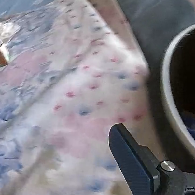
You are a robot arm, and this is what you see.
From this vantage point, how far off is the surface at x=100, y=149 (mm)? About 165 millimetres.
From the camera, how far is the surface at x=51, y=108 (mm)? About 202 millimetres.
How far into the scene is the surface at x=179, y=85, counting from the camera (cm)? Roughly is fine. About 22 centimetres.
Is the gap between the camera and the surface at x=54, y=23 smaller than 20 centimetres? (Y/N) N.
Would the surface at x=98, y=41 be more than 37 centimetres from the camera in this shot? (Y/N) N.
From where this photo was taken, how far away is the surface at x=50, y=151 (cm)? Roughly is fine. About 17 centimetres.
